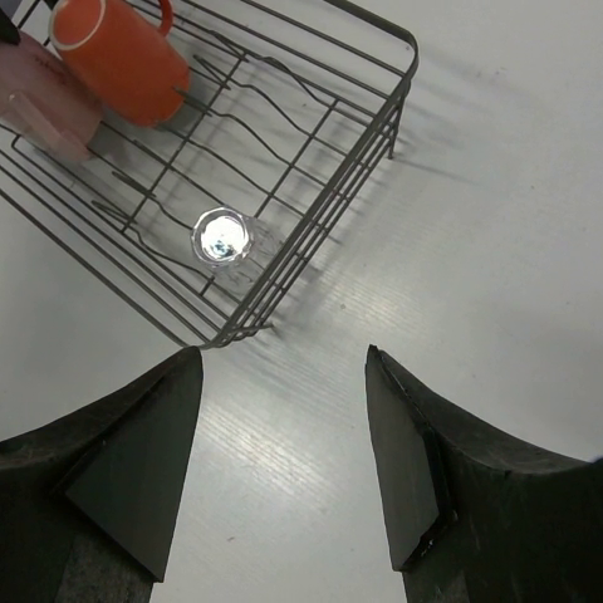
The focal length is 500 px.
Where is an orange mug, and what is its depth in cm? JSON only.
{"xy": [122, 55], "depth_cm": 40.0}
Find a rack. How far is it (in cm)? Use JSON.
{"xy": [287, 119], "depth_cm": 45.7}
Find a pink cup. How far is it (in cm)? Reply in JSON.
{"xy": [21, 82], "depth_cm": 41.7}
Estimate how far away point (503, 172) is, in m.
0.389
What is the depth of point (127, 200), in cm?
49.6
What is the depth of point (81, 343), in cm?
48.2
